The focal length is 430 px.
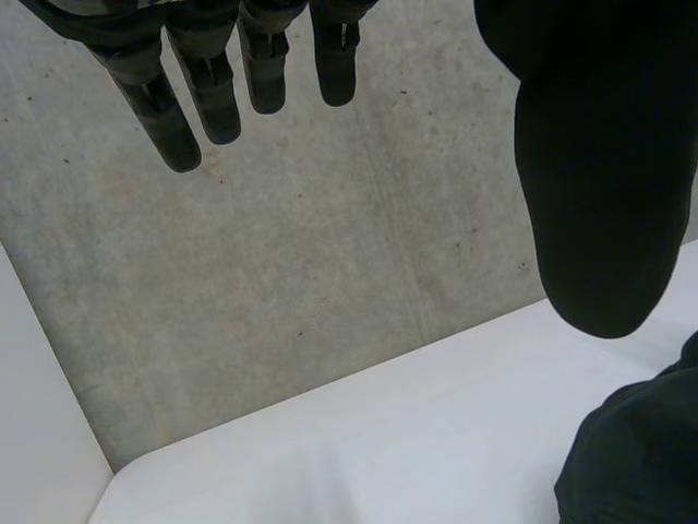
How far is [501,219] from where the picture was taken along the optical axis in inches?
29.72

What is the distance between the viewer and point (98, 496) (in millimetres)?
610

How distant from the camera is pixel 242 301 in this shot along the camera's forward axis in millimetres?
687

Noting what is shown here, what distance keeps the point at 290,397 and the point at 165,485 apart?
220 mm

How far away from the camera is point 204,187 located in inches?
25.66

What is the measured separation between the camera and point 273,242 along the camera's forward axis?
2.243ft

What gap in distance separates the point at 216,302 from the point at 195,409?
0.597ft

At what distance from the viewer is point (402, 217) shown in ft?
2.362

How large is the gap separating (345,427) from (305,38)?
578 mm

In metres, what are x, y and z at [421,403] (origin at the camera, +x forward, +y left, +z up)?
(0.585, -0.098, -0.188)

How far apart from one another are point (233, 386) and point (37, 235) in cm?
36.9

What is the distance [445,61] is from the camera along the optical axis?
2.286ft

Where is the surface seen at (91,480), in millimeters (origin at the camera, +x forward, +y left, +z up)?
(612, 374, -311)

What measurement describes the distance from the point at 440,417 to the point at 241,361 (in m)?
0.334

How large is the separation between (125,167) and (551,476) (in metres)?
0.663

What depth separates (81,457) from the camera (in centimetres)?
61.1

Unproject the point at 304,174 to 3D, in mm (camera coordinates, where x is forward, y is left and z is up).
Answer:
(678, 72, 145)

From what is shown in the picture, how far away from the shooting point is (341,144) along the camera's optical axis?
2.242 ft
